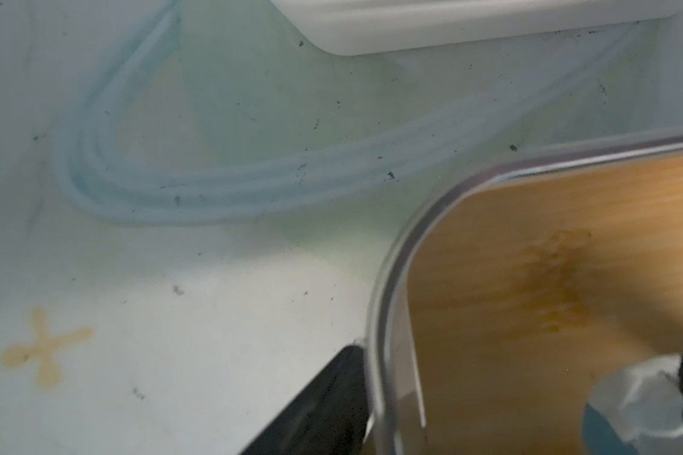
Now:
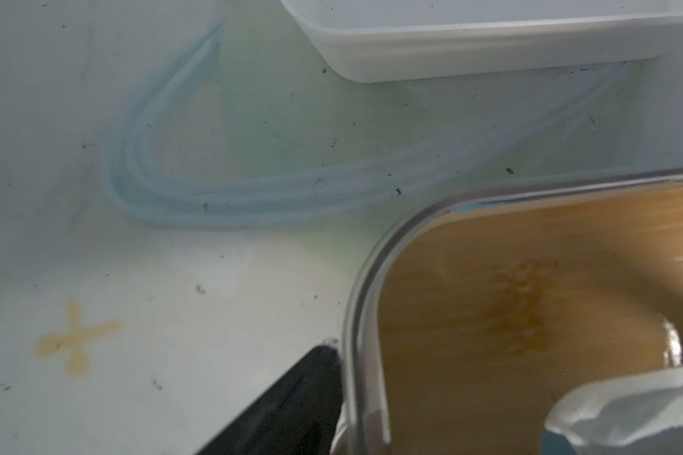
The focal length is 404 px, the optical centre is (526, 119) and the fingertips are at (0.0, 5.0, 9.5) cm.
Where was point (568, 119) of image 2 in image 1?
[576, 88]
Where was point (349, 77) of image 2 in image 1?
[328, 49]
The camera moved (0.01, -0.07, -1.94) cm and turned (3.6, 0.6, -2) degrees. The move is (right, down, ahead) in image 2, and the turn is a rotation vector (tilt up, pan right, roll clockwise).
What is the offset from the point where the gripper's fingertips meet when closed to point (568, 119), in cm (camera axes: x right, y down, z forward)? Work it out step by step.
Same point in image 1: (576, 88)
Lens distortion: small
Without the rotation = (576, 88) rotated by (-3.6, -0.6, 2) degrees = (572, 115)
Disparity in x = 572 - 568 = 4 px, too small to triangulate
Estimated depth ~ 20.2 cm
Right of the camera = (x - centre x) * depth / focal length = (568 - 526) * 20.2 / 404 = 2.1 cm
Down from the camera = (y - centre y) * depth / focal length = (119 - 119) * 20.2 / 404 = 0.0 cm
From the fingertips = (right, down, depth) - fingertips = (2.1, 0.0, 20.2) - (0.0, 5.0, 9.5) = (2.1, -5.0, 10.7) cm
Would closing now pinch that exact spot? no
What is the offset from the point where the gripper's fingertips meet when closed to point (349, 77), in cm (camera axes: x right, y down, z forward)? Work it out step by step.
Same point in image 1: (328, 49)
Lens distortion: small
Without the rotation = (328, 49) rotated by (-3.6, -0.6, 2) degrees = (327, 68)
Disparity in x = 327 - 349 = -22 px
Pixels from centre = 327 - 526 = -199 px
Depth = (focal length * move right - pixels from centre * move ahead) / disparity = (404 * 0.01 - (-199) * (-1.94)) / (-22) = (4.04 - 386.06) / (-22) = -382.02 / (-22) = 17.4 cm
Right of the camera = (x - centre x) * depth / focal length = (349 - 526) * 17.4 / 404 = -7.6 cm
Down from the camera = (y - centre y) * depth / focal length = (77 - 119) * 17.4 / 404 = -1.8 cm
From the fingertips = (right, down, depth) - fingertips = (-7.6, -1.8, 17.4) - (0.0, 5.0, 9.5) = (-7.6, -6.8, 7.9) cm
Would closing now pinch that exact spot? no
